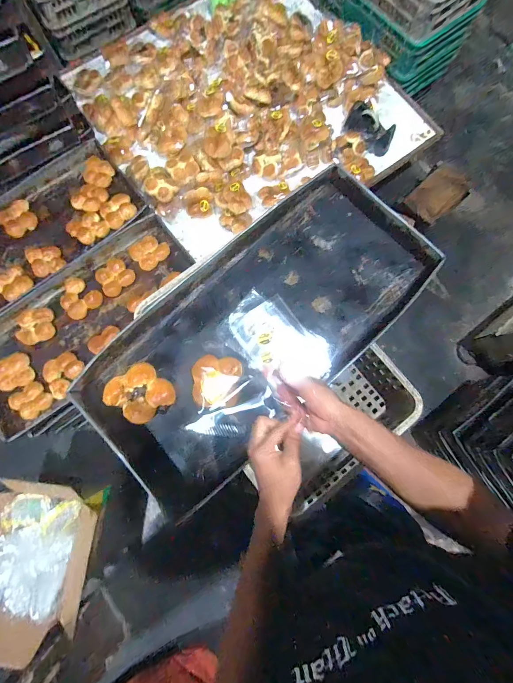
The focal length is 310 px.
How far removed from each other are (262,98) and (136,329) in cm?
111.5

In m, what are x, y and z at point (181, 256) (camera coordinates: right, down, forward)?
(-0.271, -0.304, 1.118)

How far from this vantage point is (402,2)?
1172 mm

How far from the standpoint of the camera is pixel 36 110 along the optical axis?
1.026 m

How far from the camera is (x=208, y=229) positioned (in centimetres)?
118.8

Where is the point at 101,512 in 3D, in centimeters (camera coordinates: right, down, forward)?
(-60.9, 67.0, 122.0)

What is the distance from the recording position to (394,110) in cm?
131.7

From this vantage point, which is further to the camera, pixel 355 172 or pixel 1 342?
pixel 355 172

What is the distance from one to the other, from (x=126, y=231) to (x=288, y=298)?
0.729 meters

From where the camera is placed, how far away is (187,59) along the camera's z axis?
4.266 feet

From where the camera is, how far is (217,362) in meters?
0.692

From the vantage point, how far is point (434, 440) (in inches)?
49.27

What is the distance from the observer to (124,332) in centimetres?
69.8

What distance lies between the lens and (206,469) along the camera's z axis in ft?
2.191

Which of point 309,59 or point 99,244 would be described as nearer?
point 99,244

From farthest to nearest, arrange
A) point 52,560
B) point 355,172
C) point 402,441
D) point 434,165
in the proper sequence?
point 434,165 → point 355,172 → point 52,560 → point 402,441

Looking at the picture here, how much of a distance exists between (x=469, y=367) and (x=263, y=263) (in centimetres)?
117.6

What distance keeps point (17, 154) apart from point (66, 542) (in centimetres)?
135.5

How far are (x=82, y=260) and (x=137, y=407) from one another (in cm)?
70.3

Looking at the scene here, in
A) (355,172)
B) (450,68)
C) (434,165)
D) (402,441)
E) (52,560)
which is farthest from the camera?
(450,68)

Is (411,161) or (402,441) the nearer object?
(402,441)

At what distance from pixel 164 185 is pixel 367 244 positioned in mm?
765

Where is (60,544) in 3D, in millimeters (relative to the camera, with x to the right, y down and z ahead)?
(-670, 693, 1063)
